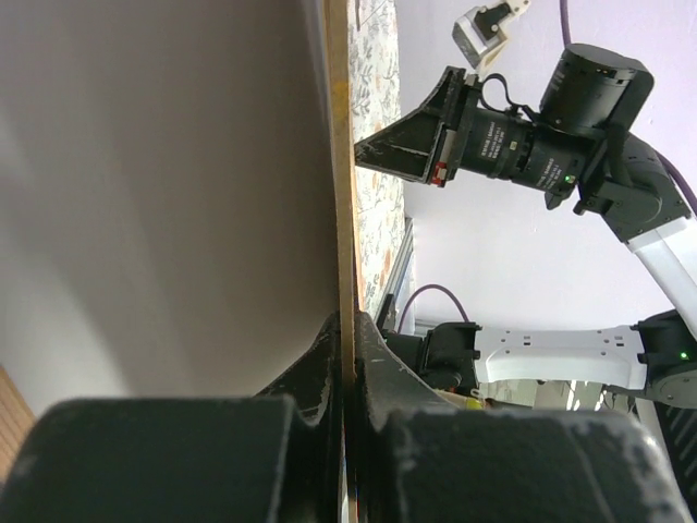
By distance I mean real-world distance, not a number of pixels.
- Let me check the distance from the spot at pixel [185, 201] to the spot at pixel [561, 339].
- 19.2 inches
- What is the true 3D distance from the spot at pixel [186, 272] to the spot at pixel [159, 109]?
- 3.1 inches
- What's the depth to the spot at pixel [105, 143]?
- 6.4 inches
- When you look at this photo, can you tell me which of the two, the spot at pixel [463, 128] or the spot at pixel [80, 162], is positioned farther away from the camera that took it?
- the spot at pixel [463, 128]
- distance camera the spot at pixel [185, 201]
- 8.3 inches
